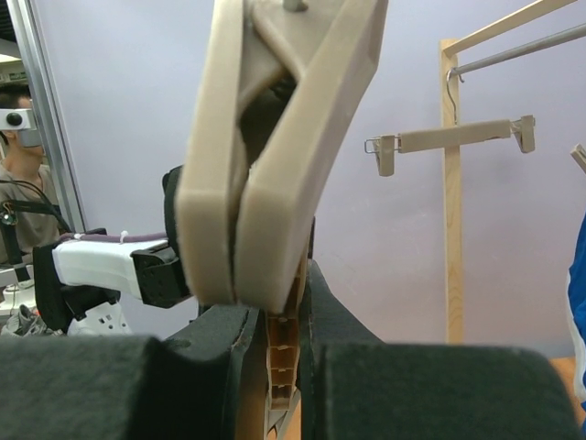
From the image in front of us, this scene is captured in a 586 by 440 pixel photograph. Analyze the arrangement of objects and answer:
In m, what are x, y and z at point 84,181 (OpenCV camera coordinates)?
(-0.403, -0.076, 0.768)

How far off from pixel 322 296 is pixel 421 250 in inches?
27.68

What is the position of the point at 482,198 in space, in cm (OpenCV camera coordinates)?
(36.0, -4.1, 73.2)

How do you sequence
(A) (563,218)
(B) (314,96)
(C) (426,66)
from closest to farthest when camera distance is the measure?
(B) (314,96), (C) (426,66), (A) (563,218)

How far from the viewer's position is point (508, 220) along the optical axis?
29.10 inches

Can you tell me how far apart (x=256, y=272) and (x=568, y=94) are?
823 mm

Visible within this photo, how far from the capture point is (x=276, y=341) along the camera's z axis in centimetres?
11.3

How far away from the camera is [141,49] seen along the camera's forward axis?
0.704 m

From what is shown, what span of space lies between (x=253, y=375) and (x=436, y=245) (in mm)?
727

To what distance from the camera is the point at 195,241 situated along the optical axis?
6.6 cm

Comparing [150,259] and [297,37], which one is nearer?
[297,37]

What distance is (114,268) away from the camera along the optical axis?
447 millimetres

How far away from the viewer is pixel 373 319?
0.799 meters

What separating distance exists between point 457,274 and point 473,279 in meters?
0.180

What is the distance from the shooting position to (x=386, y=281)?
2.560 ft

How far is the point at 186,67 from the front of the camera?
27.79 inches

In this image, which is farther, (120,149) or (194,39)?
(120,149)
